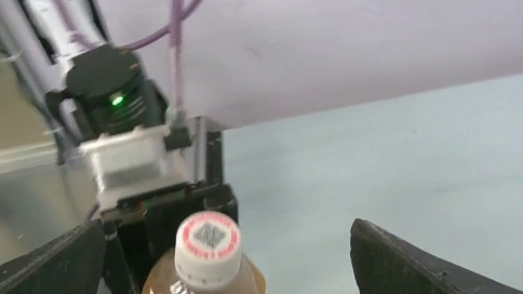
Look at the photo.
The image puts the labelled bottle at pixel (204, 291) at a depth of 0.20 m.
The physical width of the white cap at pixel (209, 237) comes out to 0.03 m.
The image puts the white cap at pixel (209, 237) at a depth of 0.19 m.
The white cap at pixel (209, 237) and the labelled bottle at pixel (204, 291) sit about 0.03 m from each other.
